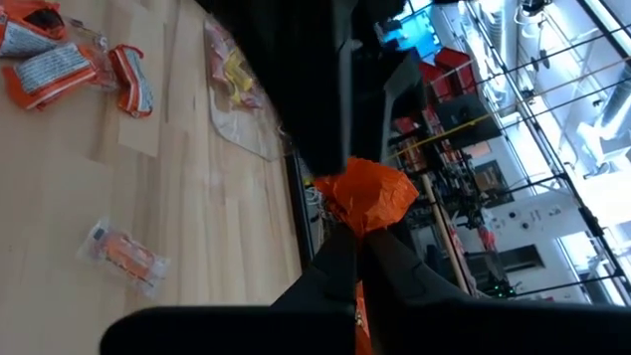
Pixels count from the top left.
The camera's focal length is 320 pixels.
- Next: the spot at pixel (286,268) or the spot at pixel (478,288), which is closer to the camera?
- The spot at pixel (286,268) is in front.
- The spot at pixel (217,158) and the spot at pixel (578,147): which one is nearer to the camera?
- The spot at pixel (217,158), it seems.
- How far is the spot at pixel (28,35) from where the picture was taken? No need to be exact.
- About 25 cm.
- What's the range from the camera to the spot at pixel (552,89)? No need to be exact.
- The spot at pixel (552,89) sits about 367 cm away.
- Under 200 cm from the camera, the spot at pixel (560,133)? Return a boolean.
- False
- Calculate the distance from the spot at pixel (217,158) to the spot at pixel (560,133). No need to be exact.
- Looks like 437 cm.
